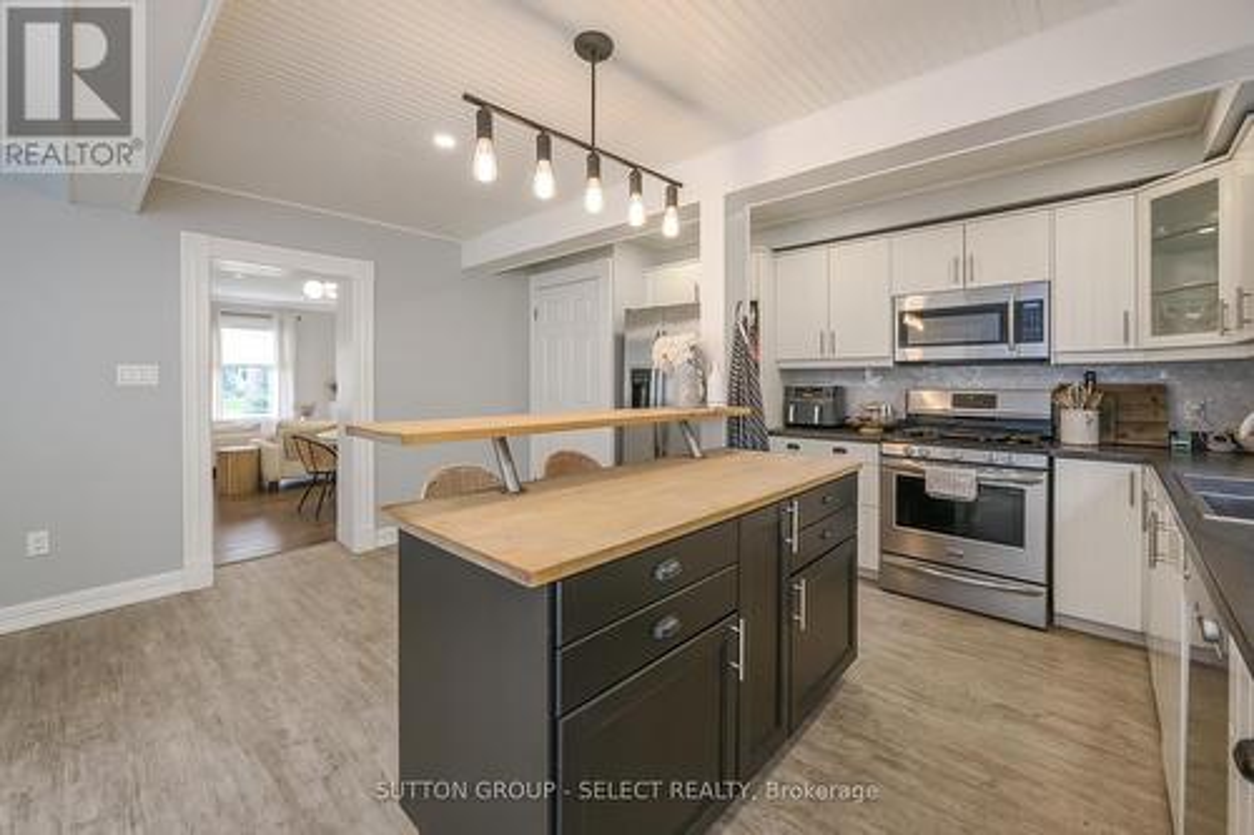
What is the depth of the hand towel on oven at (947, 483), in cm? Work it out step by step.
Opposite edges: (924, 482), (978, 485)
Real size ≈ 29.6 cm
Size in the image = √((978 - 924)² + (485 - 482)²) = 54 px
Focal length ≈ 530 px
Distance = focal length × real size / size in the image = 530 × 29.6 / 54 = 290.5 cm
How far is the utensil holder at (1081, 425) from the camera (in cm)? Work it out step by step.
Opposite edges: (1057, 427), (1100, 428)
Real size ≈ 22.5 cm
Size in the image = √((1100 - 1057)² + (428 - 427)²) = 43 px
Distance = focal length × real size / size in the image = 530 × 22.5 / 43 = 277.3 cm
